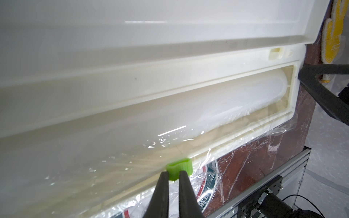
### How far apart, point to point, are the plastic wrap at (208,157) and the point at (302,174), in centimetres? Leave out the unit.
69.4

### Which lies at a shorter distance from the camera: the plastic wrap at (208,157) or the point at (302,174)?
plastic wrap at (208,157)

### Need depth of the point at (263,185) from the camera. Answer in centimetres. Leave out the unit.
36.4

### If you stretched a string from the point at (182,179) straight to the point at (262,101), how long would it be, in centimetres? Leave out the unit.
12.4

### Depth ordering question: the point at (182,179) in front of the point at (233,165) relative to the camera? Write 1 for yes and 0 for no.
1

